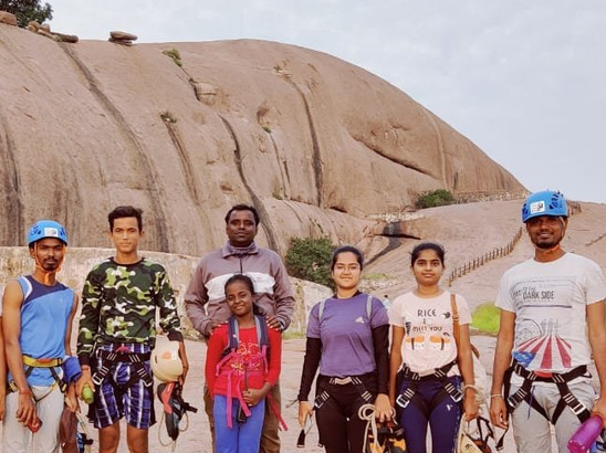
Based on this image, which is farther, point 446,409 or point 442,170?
point 442,170

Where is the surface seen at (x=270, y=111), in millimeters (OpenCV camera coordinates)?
(-1844, -6275, 38114)

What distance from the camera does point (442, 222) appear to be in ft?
119

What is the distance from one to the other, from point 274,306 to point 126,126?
24.5 m

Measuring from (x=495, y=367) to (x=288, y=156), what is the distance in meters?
33.6

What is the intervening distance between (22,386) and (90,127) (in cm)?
2342

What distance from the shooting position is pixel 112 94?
95.8 ft

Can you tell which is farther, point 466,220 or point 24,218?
point 466,220

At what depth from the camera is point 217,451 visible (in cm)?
447

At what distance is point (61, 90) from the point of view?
2699 cm

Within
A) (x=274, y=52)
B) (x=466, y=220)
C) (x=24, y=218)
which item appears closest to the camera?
(x=24, y=218)

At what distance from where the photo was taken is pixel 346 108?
44431 millimetres

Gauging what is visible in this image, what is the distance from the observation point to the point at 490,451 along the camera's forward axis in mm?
4163

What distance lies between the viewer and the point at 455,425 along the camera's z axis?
14.1 feet

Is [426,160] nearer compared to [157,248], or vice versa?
[157,248]

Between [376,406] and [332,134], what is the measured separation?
38.0 meters

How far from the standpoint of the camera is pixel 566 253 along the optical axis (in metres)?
4.34

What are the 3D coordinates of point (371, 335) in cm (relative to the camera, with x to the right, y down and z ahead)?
(44, 72, 452)

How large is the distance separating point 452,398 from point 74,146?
22.7 meters

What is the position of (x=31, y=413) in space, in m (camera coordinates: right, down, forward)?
(-1.68, 1.16, 4.10)

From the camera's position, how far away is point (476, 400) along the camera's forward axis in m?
4.30

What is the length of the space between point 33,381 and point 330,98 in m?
40.6

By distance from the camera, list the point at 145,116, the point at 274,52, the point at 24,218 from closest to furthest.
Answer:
1. the point at 24,218
2. the point at 145,116
3. the point at 274,52
